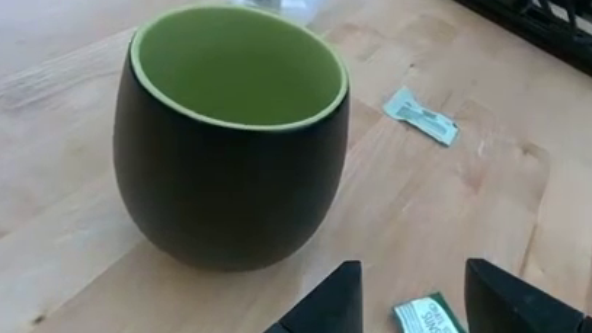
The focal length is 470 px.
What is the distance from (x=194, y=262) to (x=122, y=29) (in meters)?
0.224

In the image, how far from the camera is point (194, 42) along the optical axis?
0.220 meters

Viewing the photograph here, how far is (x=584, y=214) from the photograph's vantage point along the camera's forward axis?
1.109 feet

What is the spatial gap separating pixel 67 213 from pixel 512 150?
32.2cm

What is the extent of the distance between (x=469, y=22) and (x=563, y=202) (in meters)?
0.270

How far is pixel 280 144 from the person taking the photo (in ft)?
0.579

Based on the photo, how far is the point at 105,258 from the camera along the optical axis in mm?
241

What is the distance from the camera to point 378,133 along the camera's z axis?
1.165 feet

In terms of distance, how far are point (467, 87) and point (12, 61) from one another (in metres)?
0.352

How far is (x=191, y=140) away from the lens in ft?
0.574

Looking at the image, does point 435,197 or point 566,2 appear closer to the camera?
point 435,197

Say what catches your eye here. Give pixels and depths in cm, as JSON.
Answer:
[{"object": "mug", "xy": [236, 130], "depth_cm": 17.0}]

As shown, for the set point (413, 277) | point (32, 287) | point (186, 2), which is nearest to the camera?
point (32, 287)

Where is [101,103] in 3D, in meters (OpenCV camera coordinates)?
(-0.119, -0.038, 0.315)

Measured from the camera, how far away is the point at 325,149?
192 mm

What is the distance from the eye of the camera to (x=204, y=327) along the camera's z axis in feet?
0.738

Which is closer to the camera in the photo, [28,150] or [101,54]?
[28,150]

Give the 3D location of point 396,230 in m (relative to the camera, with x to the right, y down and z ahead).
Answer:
(0.063, 0.040, 0.290)
